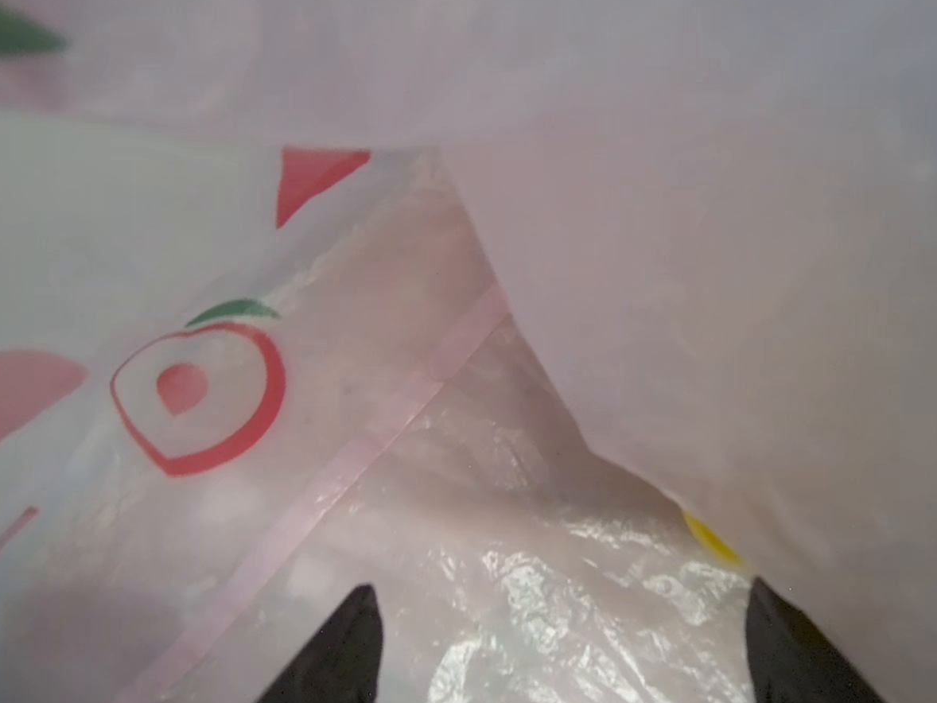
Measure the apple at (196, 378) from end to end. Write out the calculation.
True size ~ 4.5 cm
Opposite edges: (174, 333), (236, 457)
Size in the image = sqrt((236 - 174)**2 + (457 - 333)**2) = 139 px
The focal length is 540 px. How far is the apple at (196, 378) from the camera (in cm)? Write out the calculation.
Depth = focal length * true size / size in the image = 540 * 4.5 / 139 = 17.5 cm
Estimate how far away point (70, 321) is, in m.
0.19
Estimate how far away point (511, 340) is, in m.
0.16
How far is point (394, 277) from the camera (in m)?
0.17
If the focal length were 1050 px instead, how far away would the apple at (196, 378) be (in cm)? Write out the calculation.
Depth = focal length * true size / size in the image = 1050 * 4.5 / 139 = 34.0 cm
